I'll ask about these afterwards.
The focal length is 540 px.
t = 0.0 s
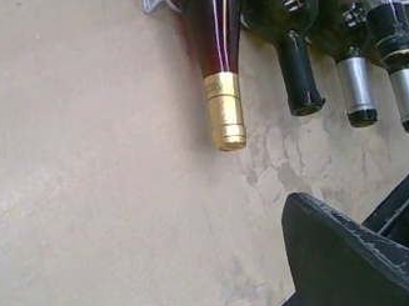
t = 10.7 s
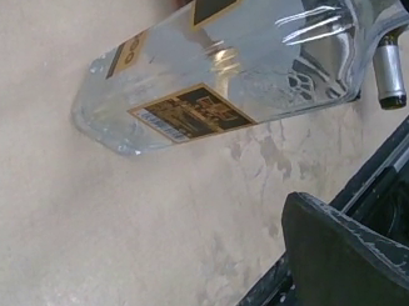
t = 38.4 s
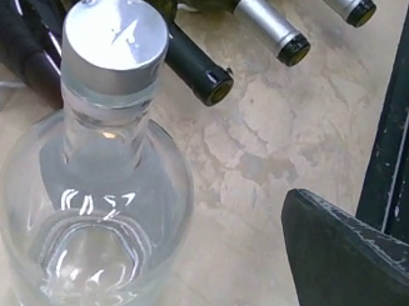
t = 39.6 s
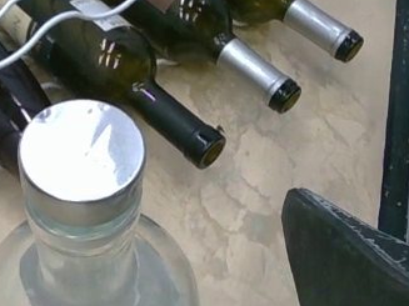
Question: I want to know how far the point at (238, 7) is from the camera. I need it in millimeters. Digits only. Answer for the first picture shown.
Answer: 482

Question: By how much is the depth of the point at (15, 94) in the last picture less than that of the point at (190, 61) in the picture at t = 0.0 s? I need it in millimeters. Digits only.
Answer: 144

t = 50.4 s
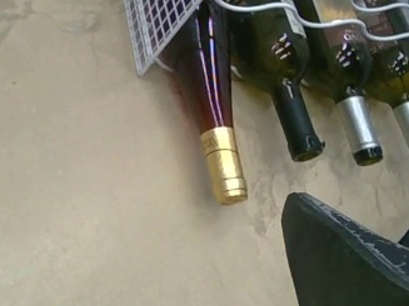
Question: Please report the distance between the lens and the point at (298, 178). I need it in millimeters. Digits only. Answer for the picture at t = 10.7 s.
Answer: 548

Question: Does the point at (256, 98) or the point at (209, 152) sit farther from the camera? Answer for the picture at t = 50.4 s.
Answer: point at (256, 98)

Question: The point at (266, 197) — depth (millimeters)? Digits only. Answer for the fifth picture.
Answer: 535

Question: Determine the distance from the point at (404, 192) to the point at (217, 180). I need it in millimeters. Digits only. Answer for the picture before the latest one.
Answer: 150

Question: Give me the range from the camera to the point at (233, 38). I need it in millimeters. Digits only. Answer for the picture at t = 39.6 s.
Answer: 452

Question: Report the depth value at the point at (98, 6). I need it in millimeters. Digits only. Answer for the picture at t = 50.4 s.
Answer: 527

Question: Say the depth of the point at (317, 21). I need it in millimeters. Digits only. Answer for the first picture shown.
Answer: 589

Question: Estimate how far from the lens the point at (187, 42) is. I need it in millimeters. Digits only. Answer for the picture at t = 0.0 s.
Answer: 515

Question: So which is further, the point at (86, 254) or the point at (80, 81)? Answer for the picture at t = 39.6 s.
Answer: point at (80, 81)

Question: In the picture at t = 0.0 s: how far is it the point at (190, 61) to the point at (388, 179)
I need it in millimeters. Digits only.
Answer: 278

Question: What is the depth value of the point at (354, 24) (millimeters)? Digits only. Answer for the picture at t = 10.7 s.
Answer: 249

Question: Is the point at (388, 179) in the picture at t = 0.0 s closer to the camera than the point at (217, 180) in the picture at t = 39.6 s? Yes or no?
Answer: No

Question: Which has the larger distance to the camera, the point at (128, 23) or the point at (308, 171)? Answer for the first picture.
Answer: point at (308, 171)

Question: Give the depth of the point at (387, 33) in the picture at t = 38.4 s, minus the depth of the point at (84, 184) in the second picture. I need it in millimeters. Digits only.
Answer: 185

